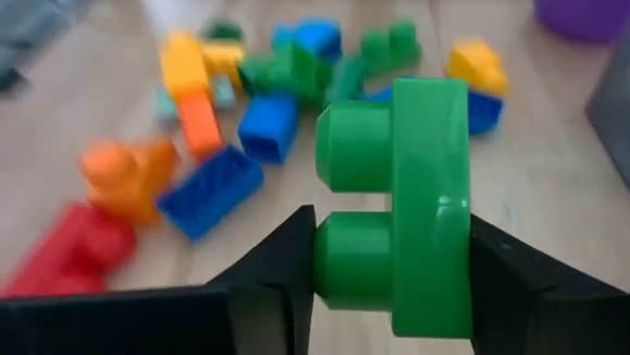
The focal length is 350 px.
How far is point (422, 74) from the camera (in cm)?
33.5
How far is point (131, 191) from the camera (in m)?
0.21
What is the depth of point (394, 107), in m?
0.09
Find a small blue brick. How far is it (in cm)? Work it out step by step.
Pixel: (225, 180)
Endpoints: (173, 223), (249, 158)
Span in the image = sqrt((249 - 173)^2 + (223 - 158)^2) = 100 px
Physical span ≈ 6.1 cm
Distance = focal length * physical span / span in the image = 350 * 6.1 / 100 = 21.4 cm
